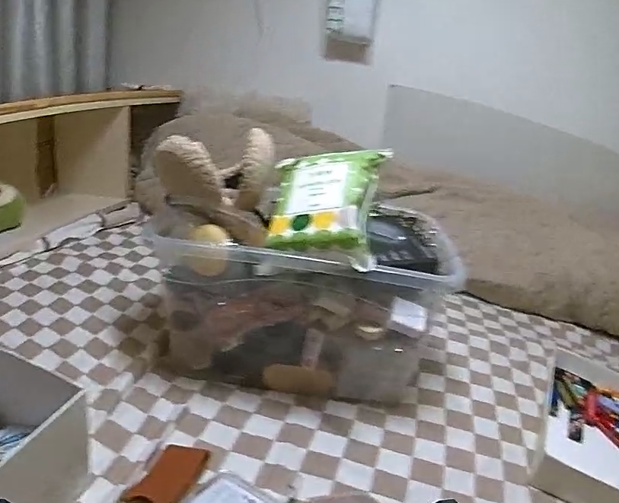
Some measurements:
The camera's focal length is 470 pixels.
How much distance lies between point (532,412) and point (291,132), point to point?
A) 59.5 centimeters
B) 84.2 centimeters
B
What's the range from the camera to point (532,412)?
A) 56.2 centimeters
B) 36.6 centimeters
A
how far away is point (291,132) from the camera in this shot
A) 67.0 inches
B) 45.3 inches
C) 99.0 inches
B
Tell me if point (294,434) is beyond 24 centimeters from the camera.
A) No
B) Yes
B
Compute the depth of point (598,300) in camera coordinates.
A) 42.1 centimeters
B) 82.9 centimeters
B
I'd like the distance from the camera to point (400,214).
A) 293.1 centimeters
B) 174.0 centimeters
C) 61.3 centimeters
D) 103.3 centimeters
C
